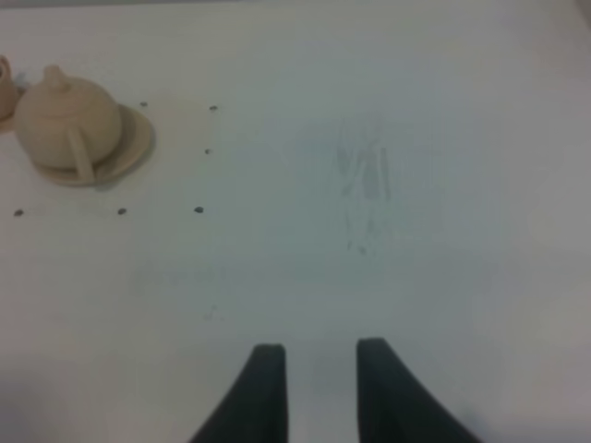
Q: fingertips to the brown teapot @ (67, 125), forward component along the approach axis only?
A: 14.1 inches
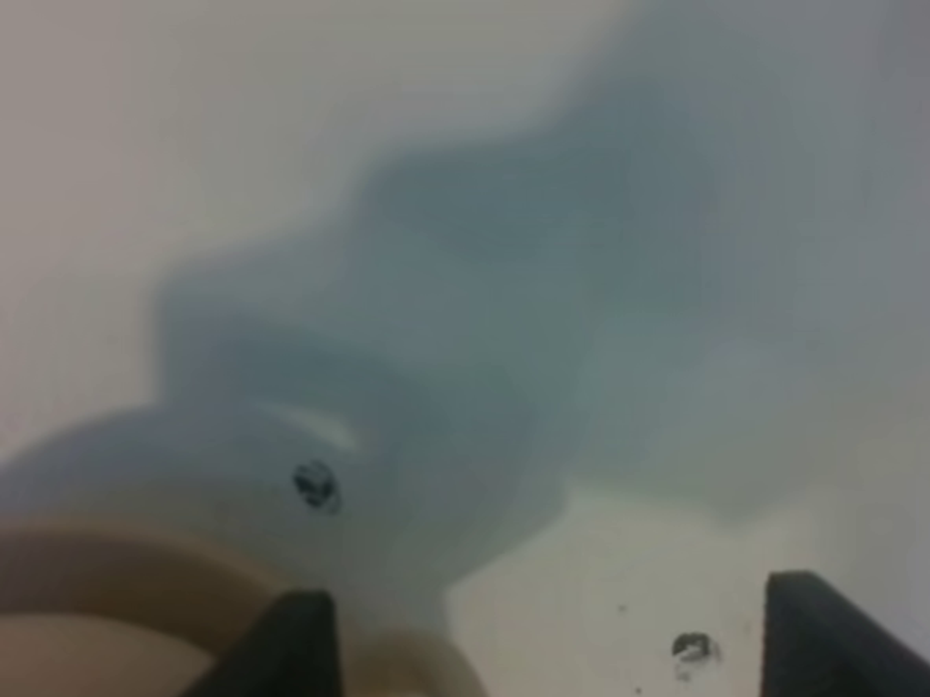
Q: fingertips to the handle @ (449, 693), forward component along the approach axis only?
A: 1.2 inches
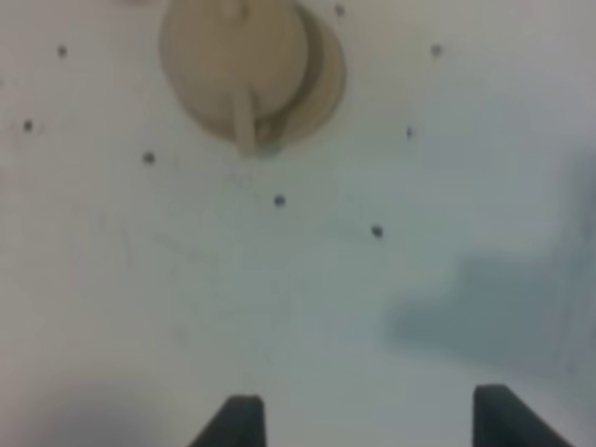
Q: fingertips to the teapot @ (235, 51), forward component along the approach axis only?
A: 10.8 inches
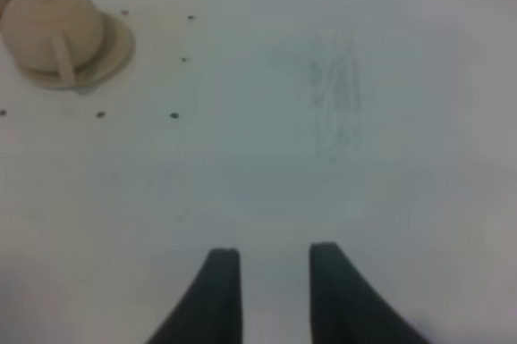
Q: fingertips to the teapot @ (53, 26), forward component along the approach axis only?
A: 14.4 inches
